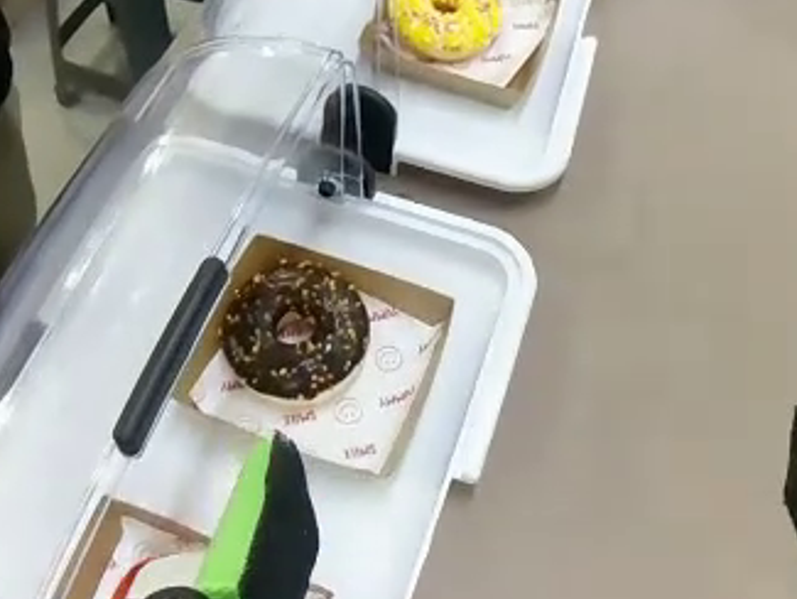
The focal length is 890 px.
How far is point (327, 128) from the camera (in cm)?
59.3
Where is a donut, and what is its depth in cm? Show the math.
Location: (295, 325)
Endpoints: (244, 382), (346, 279)
Size in the image = sqrt((346 - 244)^2 + (382 - 279)^2) = 145 px
Actual size ≈ 9.2 cm
Distance = focal length * actual size / size in the image = 890 * 9.2 / 145 = 56.5 cm
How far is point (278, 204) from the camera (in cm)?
62.6
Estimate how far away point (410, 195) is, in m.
0.66
